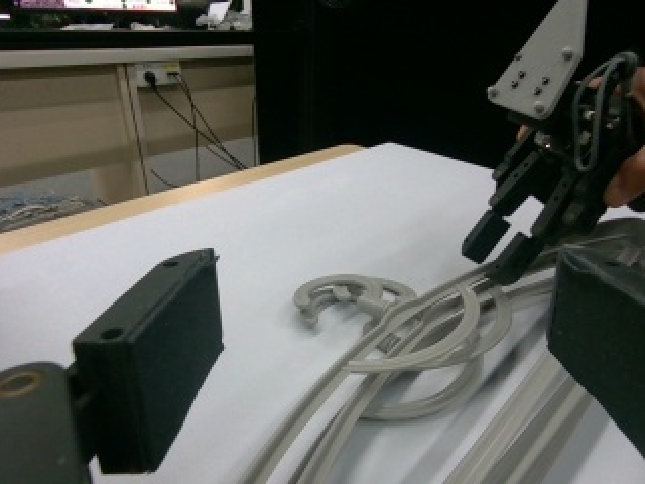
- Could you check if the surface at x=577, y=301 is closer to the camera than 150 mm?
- yes
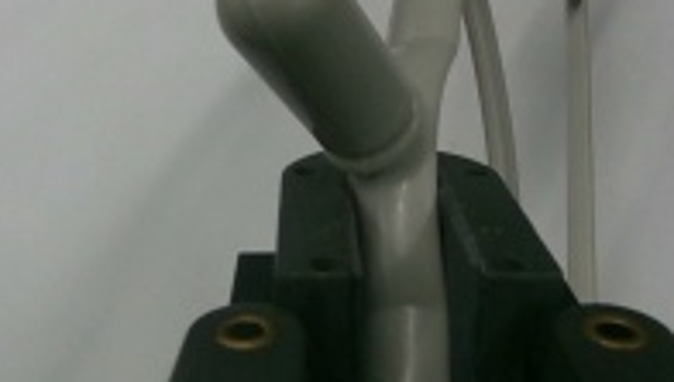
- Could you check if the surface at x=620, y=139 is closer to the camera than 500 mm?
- yes
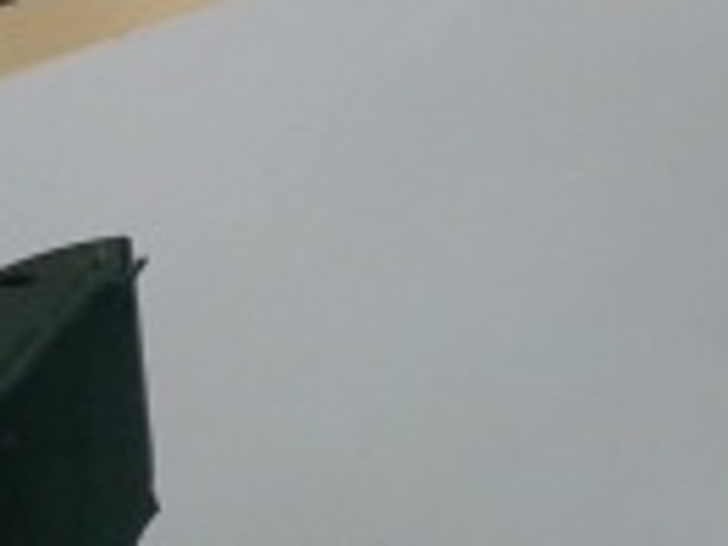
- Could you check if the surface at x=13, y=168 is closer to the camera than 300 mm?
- no
